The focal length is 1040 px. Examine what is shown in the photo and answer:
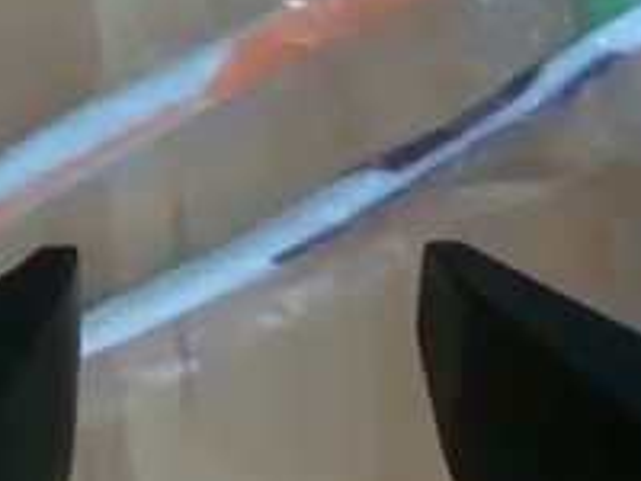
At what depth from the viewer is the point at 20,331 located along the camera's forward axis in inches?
3.23

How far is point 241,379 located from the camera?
176mm

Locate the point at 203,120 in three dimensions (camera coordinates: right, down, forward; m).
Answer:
(-0.020, -0.020, 0.174)

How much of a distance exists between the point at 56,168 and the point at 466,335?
0.096 metres

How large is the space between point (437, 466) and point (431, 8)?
2.85 inches

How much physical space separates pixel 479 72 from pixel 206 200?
0.162 ft

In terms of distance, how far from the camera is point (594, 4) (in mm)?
163

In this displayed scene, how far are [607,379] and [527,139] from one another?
0.305 feet

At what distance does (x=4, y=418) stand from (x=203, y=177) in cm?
10.5

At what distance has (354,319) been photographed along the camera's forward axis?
0.175m

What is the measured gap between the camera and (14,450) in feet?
0.256

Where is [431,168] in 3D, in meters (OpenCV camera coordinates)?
(0.017, -0.012, 0.169)

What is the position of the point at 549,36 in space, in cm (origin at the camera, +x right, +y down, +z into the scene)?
(3.5, -3.2, 16.7)

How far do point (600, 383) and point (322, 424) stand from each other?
100mm

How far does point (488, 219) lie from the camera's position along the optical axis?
172 millimetres

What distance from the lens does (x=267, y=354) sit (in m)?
0.176

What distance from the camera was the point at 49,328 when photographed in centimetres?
8.6

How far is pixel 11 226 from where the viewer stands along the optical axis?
178 mm
